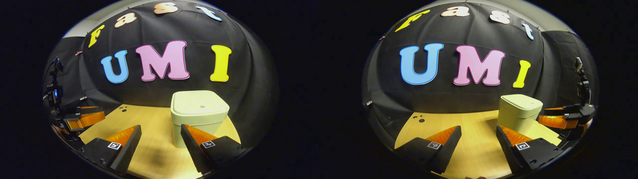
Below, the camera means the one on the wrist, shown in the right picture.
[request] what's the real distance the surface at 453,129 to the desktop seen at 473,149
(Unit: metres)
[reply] 0.321m
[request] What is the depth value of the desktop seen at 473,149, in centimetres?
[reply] 30.5cm
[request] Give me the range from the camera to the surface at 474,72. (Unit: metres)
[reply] 0.521m
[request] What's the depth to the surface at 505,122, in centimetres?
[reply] 38.6cm
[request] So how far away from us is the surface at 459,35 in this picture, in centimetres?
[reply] 38.8cm
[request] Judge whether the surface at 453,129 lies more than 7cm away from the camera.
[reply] Yes
